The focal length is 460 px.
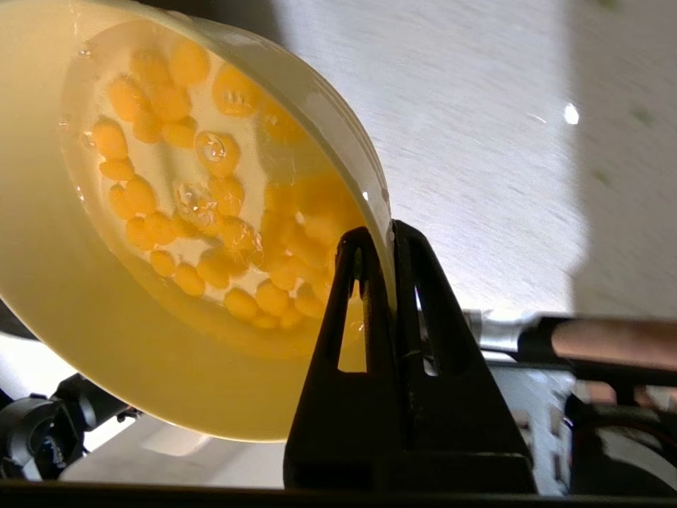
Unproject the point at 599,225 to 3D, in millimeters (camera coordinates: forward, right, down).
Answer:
(309, 179, -20)

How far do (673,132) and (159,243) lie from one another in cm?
28.7

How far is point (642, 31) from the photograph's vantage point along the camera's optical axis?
24.2cm

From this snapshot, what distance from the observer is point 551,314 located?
1.204 ft

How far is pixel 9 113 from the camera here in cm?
14.9

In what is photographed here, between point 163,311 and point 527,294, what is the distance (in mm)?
282

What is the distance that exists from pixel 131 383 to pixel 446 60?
26.1 cm

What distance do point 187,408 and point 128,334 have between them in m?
0.04

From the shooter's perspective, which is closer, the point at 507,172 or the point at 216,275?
the point at 216,275

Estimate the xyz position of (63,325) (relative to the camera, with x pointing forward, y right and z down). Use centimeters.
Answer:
(17.9, -10.9, 2.8)

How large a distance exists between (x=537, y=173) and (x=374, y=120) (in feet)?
0.40

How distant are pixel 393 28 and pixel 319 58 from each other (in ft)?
0.21

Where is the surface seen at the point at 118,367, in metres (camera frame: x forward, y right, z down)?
(0.186, -0.091, 0.047)

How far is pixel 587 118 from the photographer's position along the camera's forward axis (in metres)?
0.28

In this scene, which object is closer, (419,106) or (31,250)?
(31,250)

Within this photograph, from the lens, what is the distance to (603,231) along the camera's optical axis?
311 mm

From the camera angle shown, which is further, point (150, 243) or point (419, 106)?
point (419, 106)

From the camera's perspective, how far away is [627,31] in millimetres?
244

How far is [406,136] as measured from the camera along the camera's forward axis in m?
0.33

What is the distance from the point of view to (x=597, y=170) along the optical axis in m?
0.29

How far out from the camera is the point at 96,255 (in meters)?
0.19
